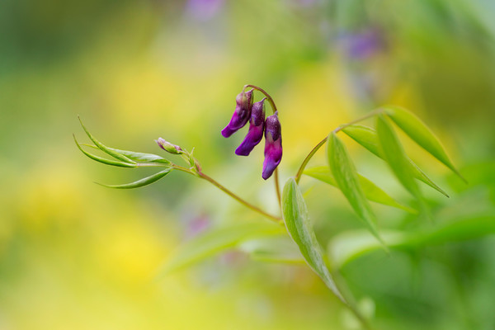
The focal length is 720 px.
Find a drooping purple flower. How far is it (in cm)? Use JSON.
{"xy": [272, 145], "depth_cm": 18.3}
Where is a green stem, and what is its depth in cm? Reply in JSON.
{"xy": [325, 140], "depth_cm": 17.7}
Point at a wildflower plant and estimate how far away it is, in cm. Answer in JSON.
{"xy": [292, 190], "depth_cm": 17.4}
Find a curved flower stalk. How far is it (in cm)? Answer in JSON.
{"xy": [258, 131], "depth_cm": 18.8}
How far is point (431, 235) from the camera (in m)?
0.23
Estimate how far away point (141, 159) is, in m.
0.18
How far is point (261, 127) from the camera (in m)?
0.19
